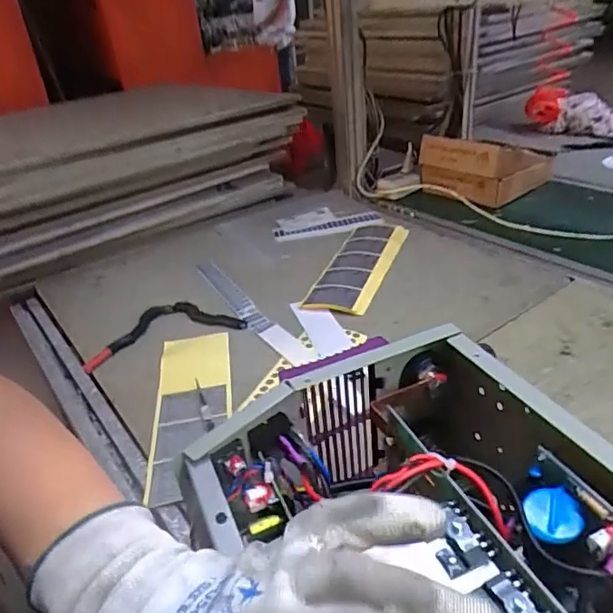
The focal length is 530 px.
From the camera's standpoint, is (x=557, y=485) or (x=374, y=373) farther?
(x=374, y=373)

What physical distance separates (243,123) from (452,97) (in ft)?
1.900

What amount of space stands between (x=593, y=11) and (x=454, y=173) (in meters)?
1.354

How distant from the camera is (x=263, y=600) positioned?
189 millimetres

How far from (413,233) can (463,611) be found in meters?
0.802

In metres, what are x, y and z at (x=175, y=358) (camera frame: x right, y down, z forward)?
(-0.164, 0.065, 0.666)

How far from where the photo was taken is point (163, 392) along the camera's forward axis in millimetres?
618

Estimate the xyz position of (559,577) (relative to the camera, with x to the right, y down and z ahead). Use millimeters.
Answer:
(143, 153, 300)

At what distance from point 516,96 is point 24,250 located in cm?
152.3

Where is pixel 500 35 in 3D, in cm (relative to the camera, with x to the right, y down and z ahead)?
(51.7, -72.3, 141.9)

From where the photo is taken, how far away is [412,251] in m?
0.895

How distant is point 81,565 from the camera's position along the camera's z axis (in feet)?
0.755

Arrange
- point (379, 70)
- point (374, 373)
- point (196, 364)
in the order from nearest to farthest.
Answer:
point (374, 373), point (196, 364), point (379, 70)

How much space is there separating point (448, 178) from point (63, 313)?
73.4 cm

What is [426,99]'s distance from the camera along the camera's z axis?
139.4cm

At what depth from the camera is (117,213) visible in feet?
3.148

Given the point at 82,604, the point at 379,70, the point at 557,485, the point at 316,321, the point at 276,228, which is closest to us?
the point at 82,604

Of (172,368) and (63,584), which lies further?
(172,368)

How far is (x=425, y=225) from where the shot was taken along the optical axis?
942mm

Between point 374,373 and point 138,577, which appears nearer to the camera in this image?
point 138,577

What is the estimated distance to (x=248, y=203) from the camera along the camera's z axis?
106.2 cm

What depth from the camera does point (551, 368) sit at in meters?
0.592

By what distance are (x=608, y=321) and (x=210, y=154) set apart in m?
0.705
